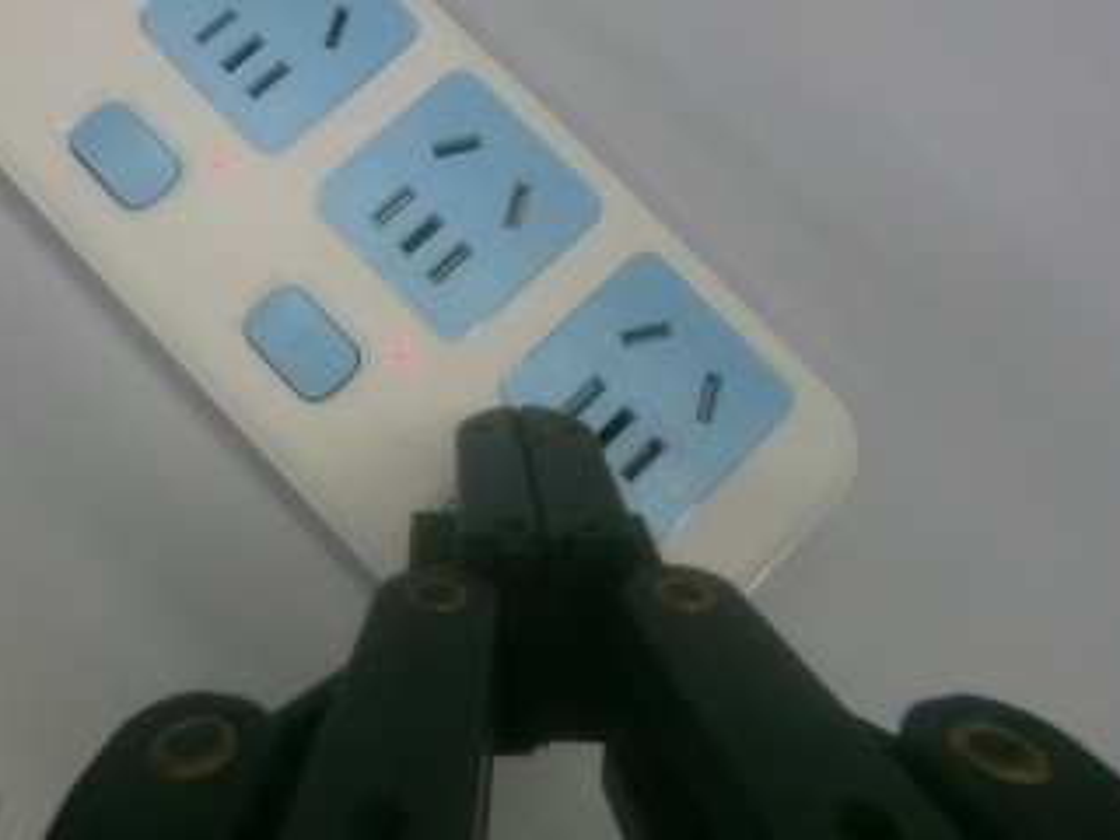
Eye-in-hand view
Input: To back away from the blue push button near (302, 344), should the gripper move toward the right or left side of the image?
Output: right
Input: If the photo were rotated 180 degrees, which side would the white power strip end up on, left or right?
Output: right
